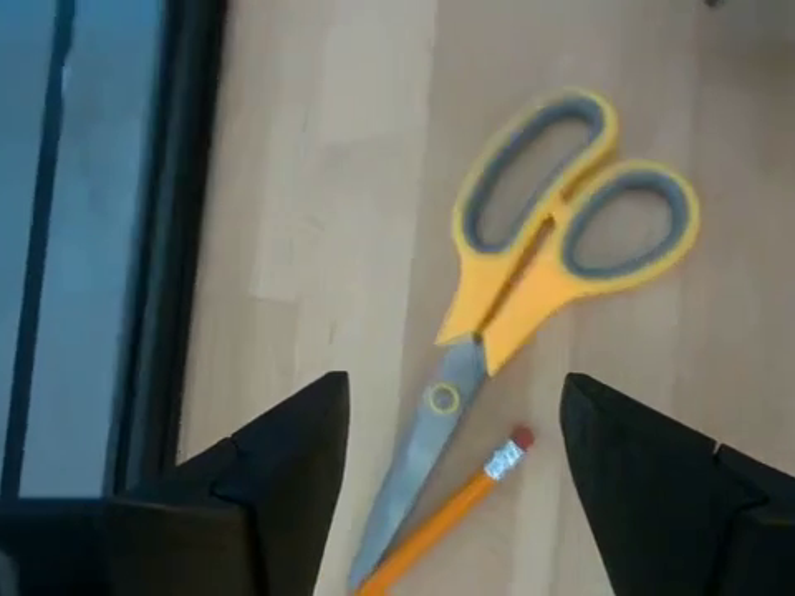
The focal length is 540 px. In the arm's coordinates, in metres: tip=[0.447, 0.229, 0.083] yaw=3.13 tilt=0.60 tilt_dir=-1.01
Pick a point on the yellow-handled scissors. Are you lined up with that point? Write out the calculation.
Yellow-handled scissors: pixel (524, 275)
Where the gripper would land if it went straight down: (522, 389)
Offset right in the picture ≈ 0.004 m
Offset up in the picture ≈ 0.038 m
Picture right, in the arm's axes = (cos(yaw), sin(yaw)) = (cos(3.13), sin(3.13)) = (-1.000, 0.012)
Picture up, in the arm's axes = (-sin(yaw), cos(yaw)) = (-0.012, -1.000)
Move = offset right · picture right + offset up · picture up = 0.004 · (-1.000, 0.012) + 0.038 · (-0.012, -1.000) = (-0.004, -0.038) m
Goal = tip + move = (0.447, 0.229) + (-0.004, -0.038) = (0.443, 0.191) m
Length of the move = √((-0.004)² + (-0.038)²) = 0.038 m
Lined up (within 0.02 m)? 0.038 ≥ 0.02, so no
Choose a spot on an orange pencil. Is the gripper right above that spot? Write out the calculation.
Orange pencil: pixel (505, 457)
Where the gripper would land if it went straight down: (522, 389)
Offset right in the picture ≈ -0.006 m
Offset up in the picture ≈ -0.023 m
Picture right, in the arm's axes = (cos(yaw), sin(yaw)) = (cos(3.13), sin(3.13)) = (-1.000, 0.012)
Picture up, in the arm's axes = (-sin(yaw), cos(yaw)) = (-0.012, -1.000)
Move = offset right · picture right + offset up · picture up = -0.006 · (-1.000, 0.012) + (-0.023) · (-0.012, -1.000) = (0.006, 0.023) m
Goal = tip + move = (0.447, 0.229) + (0.006, 0.023) = (0.453, 0.252) m
Length of the move = √(0.006² + 0.023²) = 0.024 m
Lined up (within 0.02 m)? 0.024 ≥ 0.02, so no
